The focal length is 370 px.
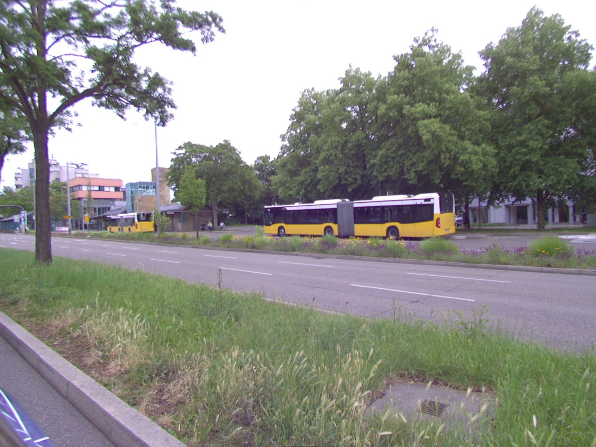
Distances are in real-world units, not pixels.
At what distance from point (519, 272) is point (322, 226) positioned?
1952 cm

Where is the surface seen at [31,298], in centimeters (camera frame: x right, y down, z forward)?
(-474, 130, 673)

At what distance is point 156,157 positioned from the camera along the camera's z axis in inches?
1377

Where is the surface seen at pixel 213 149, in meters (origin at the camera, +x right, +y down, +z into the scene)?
(-11.44, -9.70, 50.65)

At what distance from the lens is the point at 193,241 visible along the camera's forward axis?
1166 inches

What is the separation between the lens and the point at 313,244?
19356 mm

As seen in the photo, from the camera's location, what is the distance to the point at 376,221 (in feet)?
87.1

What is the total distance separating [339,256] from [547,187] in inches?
681

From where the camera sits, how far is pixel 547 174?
25201 mm

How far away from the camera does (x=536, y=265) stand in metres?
11.9

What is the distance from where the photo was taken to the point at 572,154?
2579 centimetres

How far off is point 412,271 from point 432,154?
579 inches

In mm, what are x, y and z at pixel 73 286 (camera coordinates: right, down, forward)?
(-4734, 1282, 7931)

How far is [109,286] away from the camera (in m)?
7.29

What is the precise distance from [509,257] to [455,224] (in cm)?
1284

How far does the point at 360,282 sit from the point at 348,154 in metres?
23.9

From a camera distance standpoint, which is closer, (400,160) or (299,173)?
(400,160)

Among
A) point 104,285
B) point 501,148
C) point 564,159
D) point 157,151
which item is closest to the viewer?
point 104,285

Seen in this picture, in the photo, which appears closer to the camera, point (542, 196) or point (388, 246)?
point (388, 246)

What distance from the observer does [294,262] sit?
15707 mm

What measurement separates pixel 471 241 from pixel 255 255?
1313 centimetres

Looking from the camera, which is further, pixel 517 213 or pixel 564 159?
pixel 517 213

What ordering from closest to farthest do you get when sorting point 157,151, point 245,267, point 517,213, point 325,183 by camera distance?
point 245,267 → point 325,183 → point 157,151 → point 517,213
